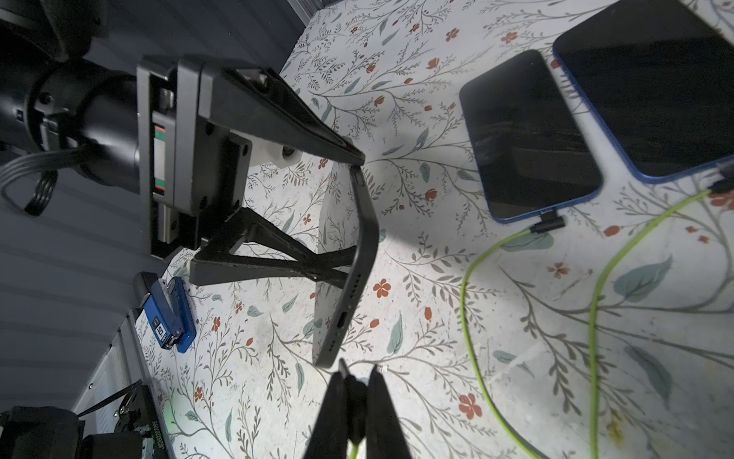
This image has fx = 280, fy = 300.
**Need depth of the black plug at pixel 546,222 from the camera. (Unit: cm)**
About 19.4 centimeters

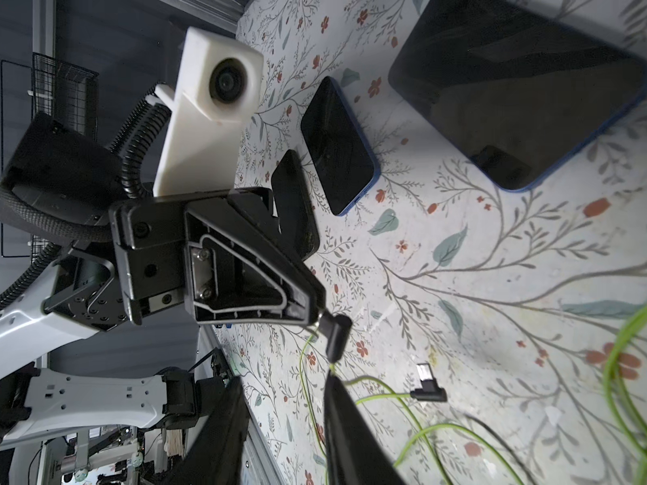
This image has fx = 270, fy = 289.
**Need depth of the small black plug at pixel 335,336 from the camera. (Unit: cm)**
About 10.2 centimeters

